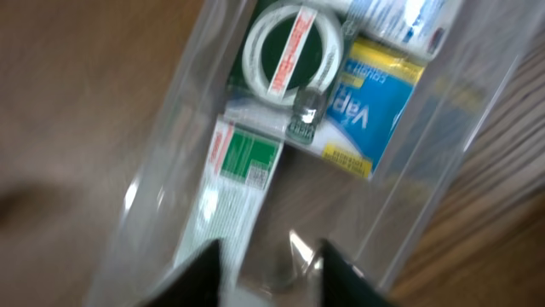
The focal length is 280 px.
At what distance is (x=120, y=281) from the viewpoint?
0.253 m

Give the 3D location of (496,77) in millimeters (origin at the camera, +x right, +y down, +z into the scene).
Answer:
(167, -58, 206)

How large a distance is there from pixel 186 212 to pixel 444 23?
23.2 cm

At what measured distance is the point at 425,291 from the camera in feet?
0.737

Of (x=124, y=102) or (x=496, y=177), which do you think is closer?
(x=496, y=177)

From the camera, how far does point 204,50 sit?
8.92 inches

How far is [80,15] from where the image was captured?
236 mm

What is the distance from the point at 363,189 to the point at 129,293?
0.231 metres

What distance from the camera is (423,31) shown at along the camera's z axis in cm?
16.3

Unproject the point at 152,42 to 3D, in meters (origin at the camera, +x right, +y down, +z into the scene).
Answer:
(-0.102, -0.094, 0.231)

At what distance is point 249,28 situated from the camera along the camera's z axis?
0.535ft

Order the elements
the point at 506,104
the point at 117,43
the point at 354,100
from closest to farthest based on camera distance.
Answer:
the point at 354,100
the point at 506,104
the point at 117,43

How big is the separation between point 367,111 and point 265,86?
0.213ft

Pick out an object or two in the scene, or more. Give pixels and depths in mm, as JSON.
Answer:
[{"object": "round green tin", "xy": [289, 55], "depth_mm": 164}, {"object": "blue box", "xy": [370, 107], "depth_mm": 171}, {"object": "container", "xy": [161, 170], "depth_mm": 239}, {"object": "green-and-white box", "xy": [234, 178], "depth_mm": 190}]

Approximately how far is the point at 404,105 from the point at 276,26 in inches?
3.57

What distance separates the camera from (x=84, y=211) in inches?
9.87

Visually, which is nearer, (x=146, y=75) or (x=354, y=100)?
(x=354, y=100)

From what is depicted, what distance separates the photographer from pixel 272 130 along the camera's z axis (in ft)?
0.594
